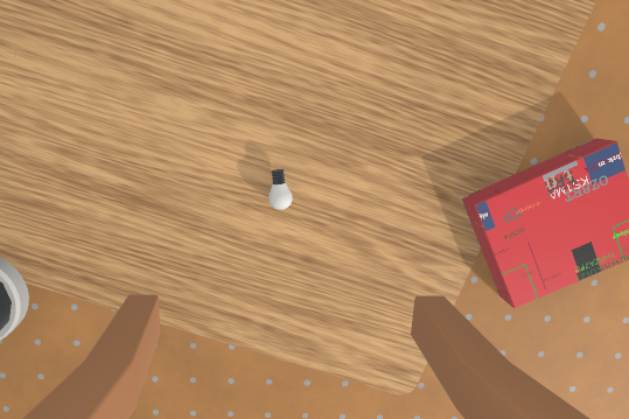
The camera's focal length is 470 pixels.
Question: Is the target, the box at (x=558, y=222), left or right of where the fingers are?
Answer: Right

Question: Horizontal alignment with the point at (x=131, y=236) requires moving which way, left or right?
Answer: Left

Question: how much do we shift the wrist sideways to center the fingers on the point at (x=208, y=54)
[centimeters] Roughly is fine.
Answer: 4 centimeters to the left

